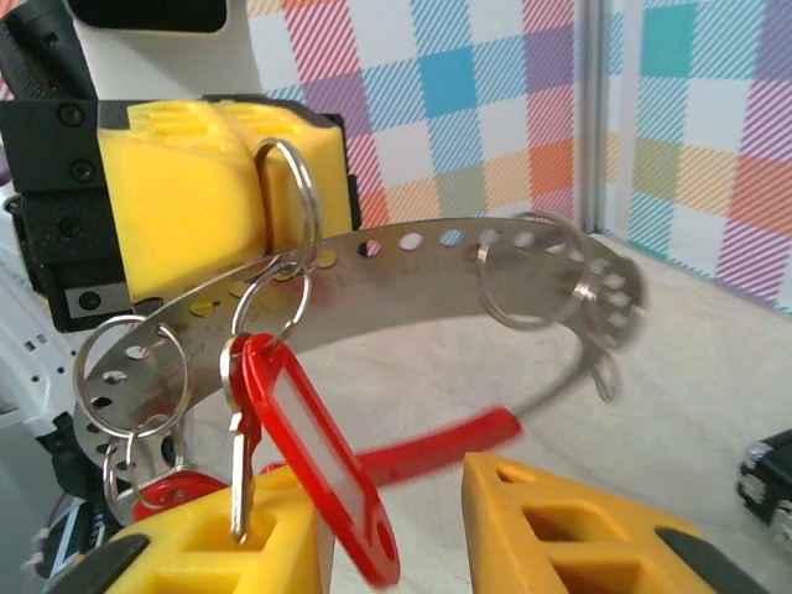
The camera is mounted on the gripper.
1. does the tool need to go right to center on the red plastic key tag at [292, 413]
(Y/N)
N
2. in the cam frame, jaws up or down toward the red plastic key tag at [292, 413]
up
